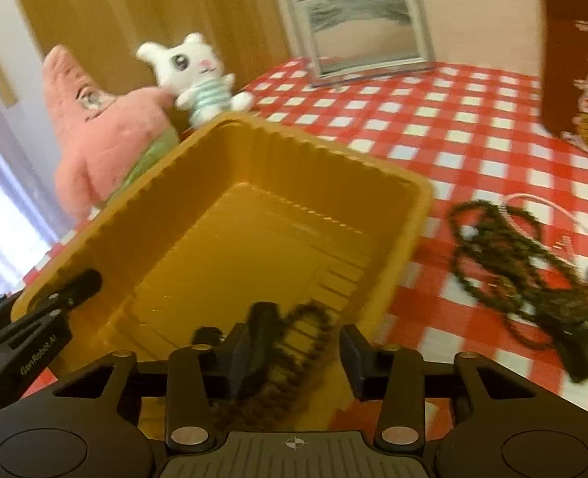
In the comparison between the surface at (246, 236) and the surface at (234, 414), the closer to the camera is the surface at (234, 414).
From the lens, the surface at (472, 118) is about 42.3 cm away.
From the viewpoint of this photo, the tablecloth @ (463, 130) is 40.7 cm away.
